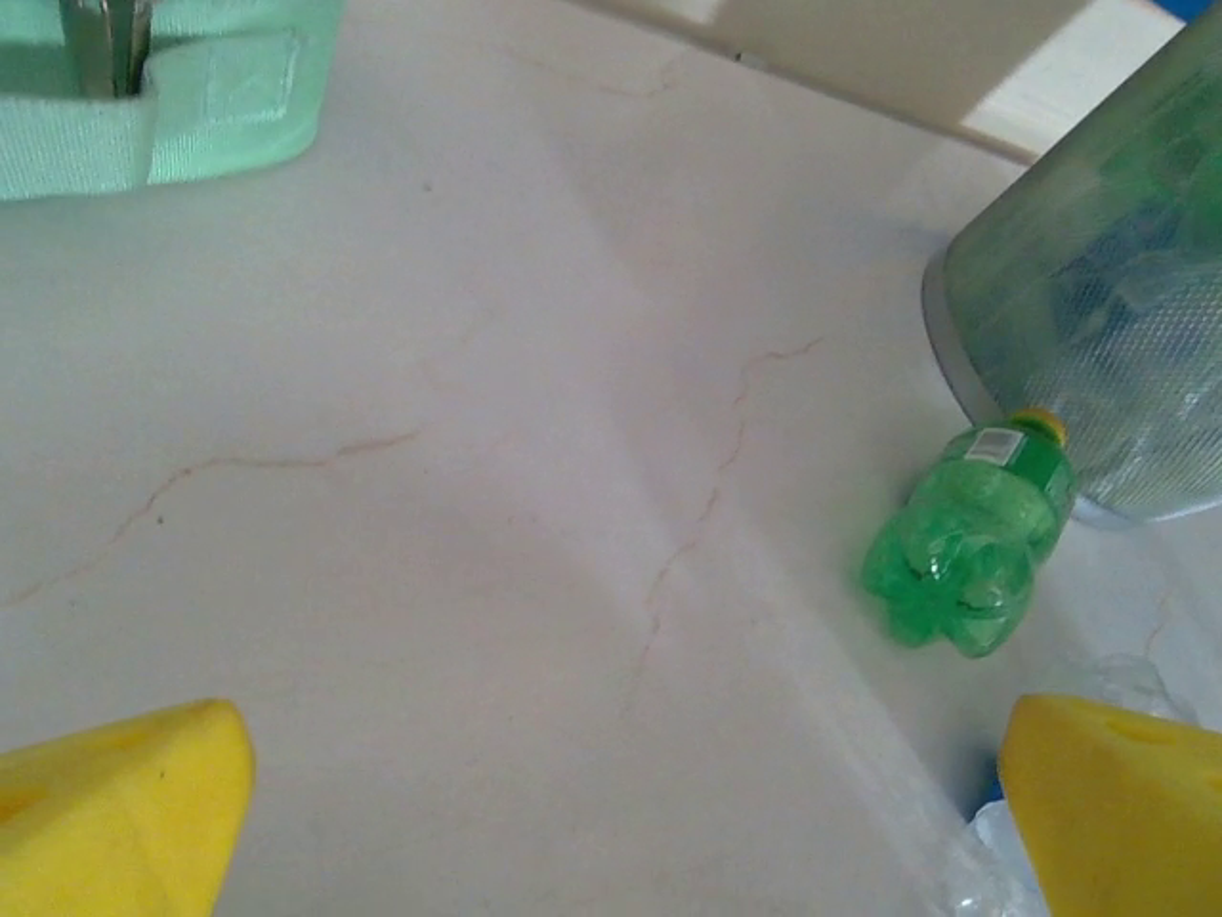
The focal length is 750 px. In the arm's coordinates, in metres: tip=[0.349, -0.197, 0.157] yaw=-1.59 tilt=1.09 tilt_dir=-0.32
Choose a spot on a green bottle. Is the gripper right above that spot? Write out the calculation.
Green bottle: pixel (951, 562)
Where the gripper would land: (371, 837)
Error right in the picture: about 0.190 m
Error up in the picture: about 0.096 m
Picture right, in the arm's axes = (cos(yaw), sin(yaw)) = (cos(-1.59), sin(-1.59)) = (-0.019, -1.000)
Picture up, in the arm's axes = (-sin(yaw), cos(yaw)) = (1.000, -0.019)
Move = error right * picture right + error up * picture up = 0.190 * (-0.019, -1.000) + 0.096 * (1.000, -0.019) = (0.092, -0.192) m
New position = tip + move = (0.349, -0.197) + (0.092, -0.192) = (0.441, -0.389) m
Distance to move = sqrt(0.092^2 + (-0.192)^2) = 0.213 m
Lined up (within 0.02 m)? 0.213 >= 0.02, so no
